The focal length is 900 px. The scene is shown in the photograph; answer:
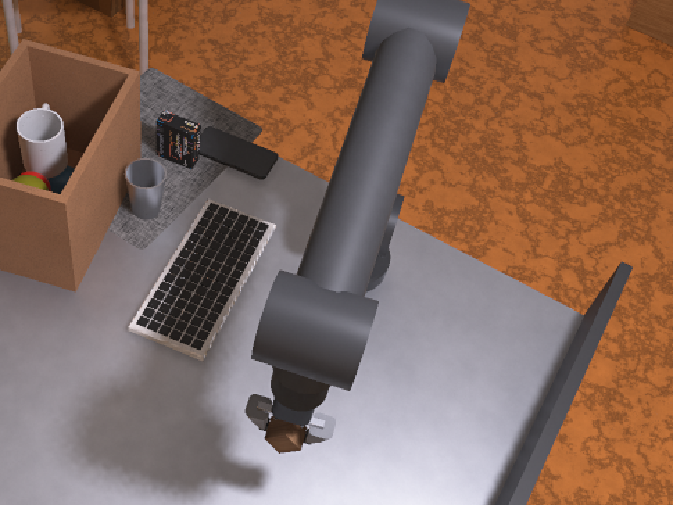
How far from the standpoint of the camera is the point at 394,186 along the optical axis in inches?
42.14

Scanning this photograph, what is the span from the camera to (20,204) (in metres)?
1.293

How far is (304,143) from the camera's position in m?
2.942

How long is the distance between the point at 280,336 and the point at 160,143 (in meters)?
0.774

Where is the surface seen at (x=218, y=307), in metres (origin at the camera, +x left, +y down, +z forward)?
(0.191, 0.088, 1.446)

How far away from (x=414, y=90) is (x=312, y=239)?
0.789 ft

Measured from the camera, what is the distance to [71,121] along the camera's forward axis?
61.49 inches

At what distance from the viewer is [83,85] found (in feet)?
4.885

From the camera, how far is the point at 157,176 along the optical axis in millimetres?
1533

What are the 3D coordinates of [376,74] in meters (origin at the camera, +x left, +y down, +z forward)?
(-0.049, -0.221, 1.132)

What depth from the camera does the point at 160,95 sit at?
1.743 meters

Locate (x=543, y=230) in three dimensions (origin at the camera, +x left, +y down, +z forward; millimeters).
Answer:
(-648, -67, 2876)

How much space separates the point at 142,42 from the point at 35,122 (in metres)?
1.347

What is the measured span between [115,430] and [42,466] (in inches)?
4.53

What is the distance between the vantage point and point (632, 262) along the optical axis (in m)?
2.855

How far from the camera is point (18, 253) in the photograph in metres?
1.390
